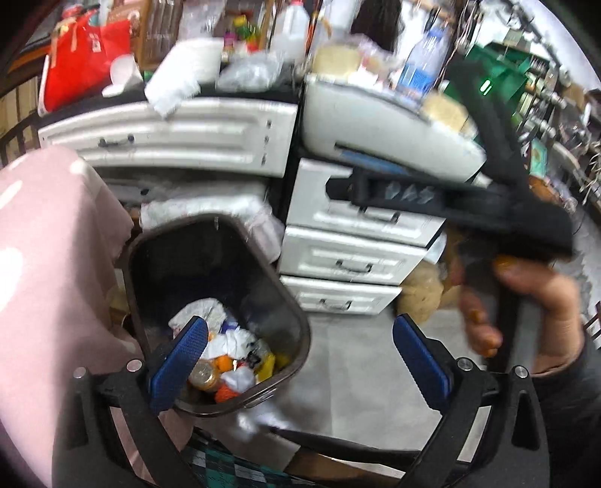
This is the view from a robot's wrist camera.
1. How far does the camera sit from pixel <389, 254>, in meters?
About 0.629 m
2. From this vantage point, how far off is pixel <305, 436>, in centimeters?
About 27.4 cm
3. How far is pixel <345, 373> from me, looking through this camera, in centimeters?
About 75.0 cm
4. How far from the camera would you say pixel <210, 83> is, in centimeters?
About 31.6 cm
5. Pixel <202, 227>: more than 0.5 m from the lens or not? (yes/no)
No
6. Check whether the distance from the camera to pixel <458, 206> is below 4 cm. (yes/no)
No
